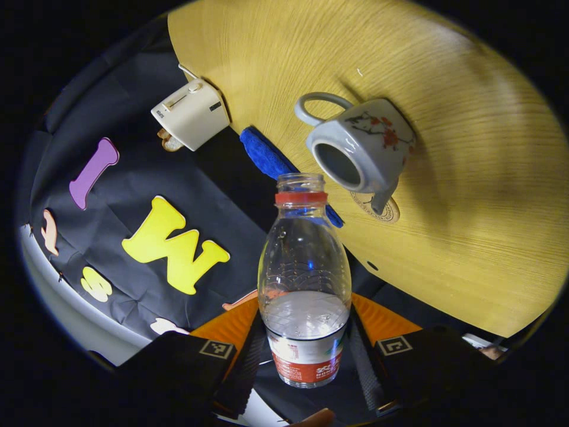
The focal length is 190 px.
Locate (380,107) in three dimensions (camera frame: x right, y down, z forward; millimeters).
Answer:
(60, -80, 93)

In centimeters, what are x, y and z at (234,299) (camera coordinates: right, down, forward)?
(-21.1, 38.6, 67.5)

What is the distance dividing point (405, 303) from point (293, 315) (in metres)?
0.847

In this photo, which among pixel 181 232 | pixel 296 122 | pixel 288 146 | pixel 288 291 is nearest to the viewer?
pixel 288 291

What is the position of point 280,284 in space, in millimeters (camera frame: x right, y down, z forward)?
(-3, 41, 90)

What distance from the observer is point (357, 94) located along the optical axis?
0.120 meters

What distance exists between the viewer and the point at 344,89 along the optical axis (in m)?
0.126

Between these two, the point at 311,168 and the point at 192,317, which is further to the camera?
the point at 192,317

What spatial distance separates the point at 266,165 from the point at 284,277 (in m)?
0.416

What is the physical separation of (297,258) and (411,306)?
86.2cm

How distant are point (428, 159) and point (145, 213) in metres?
0.739

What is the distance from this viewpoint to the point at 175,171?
53.4 centimetres

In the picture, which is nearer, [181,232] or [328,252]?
[328,252]

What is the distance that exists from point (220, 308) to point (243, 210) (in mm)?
488

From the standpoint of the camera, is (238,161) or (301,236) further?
(238,161)

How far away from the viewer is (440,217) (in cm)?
15.1

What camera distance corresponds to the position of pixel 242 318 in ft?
0.322

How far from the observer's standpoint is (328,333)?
8.2 centimetres

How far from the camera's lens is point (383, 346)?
5.5cm

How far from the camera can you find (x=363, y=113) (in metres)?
0.090

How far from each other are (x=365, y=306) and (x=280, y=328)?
0.189ft

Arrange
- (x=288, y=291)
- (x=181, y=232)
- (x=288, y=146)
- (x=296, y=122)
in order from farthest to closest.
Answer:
(x=181, y=232)
(x=288, y=146)
(x=296, y=122)
(x=288, y=291)

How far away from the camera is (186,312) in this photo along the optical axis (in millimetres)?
661
